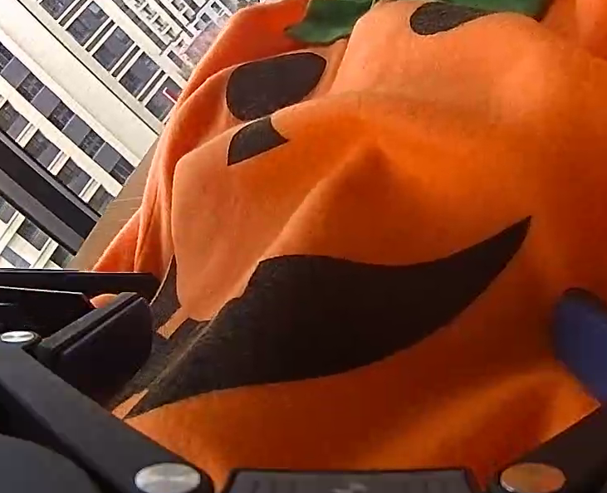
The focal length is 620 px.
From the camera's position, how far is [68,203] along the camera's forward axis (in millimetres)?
1024

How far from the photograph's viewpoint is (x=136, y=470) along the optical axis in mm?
64

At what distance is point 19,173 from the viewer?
96.3 cm

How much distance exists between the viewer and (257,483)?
6.2 cm

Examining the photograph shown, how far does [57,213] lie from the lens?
1.012m
